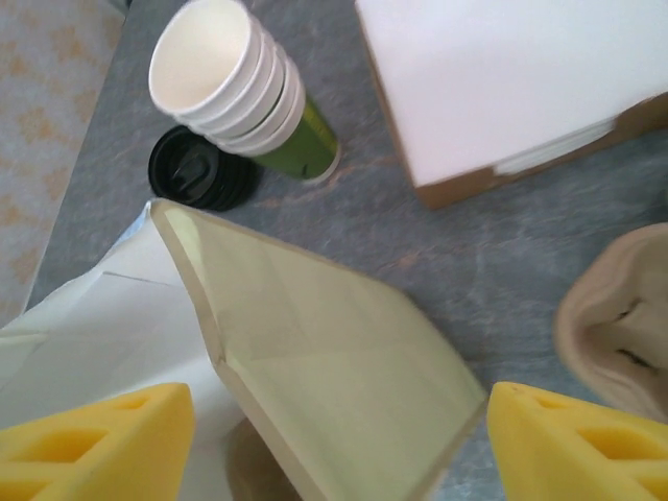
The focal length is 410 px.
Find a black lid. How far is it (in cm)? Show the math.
Position in the image: (193, 174)
Opposite edges: (152, 151), (246, 199)
Apparent size = √((246 − 152)² + (199 − 151)²) = 106 px
Physical size ≈ 10.9 cm
Distance = focal length × physical size ÷ apparent size = 410 × 10.9 ÷ 106 = 42.2 cm
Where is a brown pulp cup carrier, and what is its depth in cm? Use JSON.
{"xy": [611, 326], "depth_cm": 25.5}
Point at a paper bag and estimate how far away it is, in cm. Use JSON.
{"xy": [351, 386], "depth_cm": 13.4}
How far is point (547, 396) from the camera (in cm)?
8.2
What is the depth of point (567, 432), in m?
0.07
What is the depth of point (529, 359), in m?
0.30
